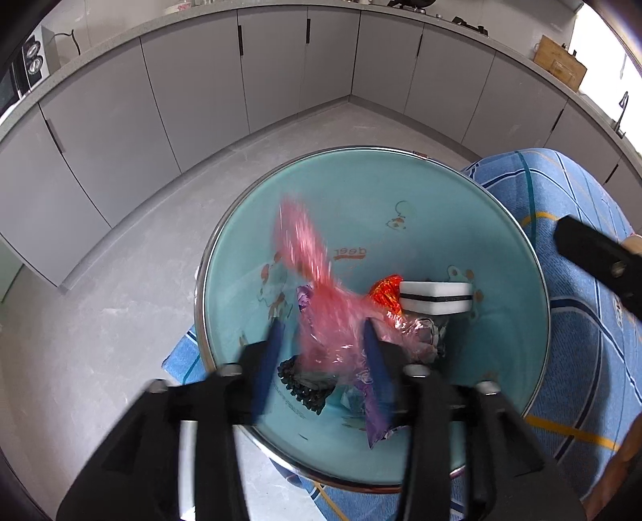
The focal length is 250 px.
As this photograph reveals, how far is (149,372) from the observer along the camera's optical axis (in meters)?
0.595

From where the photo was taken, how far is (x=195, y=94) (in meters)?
0.700

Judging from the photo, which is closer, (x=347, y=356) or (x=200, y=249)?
(x=347, y=356)

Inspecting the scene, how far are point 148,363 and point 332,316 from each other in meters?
0.803

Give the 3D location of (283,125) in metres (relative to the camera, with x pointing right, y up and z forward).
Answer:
(-0.213, 0.780, 1.226)

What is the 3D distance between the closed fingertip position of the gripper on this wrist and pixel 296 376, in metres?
0.086

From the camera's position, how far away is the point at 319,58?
1.004 m

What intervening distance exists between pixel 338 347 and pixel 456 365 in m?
0.150

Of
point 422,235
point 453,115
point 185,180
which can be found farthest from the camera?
point 453,115

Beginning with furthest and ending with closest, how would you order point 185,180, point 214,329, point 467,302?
point 185,180 > point 467,302 > point 214,329

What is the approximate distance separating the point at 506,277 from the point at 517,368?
2.91 inches

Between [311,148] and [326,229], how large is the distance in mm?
1088

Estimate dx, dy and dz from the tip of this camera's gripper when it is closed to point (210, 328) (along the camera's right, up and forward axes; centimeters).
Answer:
(-5.1, 0.5, -2.7)

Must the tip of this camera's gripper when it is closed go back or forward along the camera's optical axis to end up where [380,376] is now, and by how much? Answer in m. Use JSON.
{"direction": "back", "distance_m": 0.054}

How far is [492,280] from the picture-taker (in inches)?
6.89

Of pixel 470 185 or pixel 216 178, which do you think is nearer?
pixel 470 185

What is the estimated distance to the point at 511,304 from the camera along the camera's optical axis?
148 millimetres

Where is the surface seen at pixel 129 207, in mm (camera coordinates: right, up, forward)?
(-797, 236, 777)

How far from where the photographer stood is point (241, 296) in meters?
0.156

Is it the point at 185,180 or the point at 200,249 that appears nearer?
the point at 200,249

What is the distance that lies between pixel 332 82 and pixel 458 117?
777 millimetres

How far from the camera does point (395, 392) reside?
0.217ft

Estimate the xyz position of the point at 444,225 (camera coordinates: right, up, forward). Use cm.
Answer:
(11.3, 3.6, 20.5)

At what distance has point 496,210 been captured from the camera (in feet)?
0.507

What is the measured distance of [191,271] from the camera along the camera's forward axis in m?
0.782

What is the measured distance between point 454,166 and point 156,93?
1.487 metres

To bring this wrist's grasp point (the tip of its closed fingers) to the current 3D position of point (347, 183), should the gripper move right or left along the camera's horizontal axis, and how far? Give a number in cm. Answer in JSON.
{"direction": "right", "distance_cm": 2.2}
